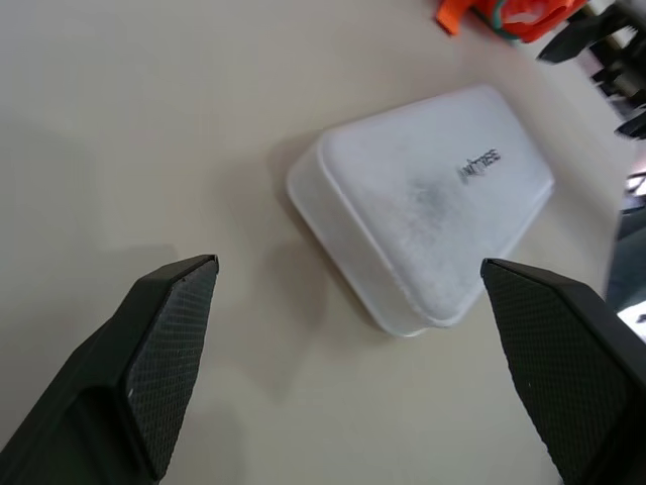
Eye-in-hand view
the point at (191, 197) depth from viewpoint	13.2 centimeters.
farther from camera (the point at (555, 279) vs the point at (344, 323))	The point at (344, 323).
3D distance between the point at (299, 330) and the point at (555, 279)	8.2 centimeters.
the point at (315, 305) vs the point at (557, 285) closest	The point at (557, 285).
depth to the point at (134, 245)	11.5 centimeters.
the point at (299, 330) observed depth	13.6 centimeters.
straight-line distance the point at (191, 197) to the point at (557, 285)	10.8 centimeters.
Euclidean distance the point at (134, 245) to the point at (315, 305)	6.3 centimeters.
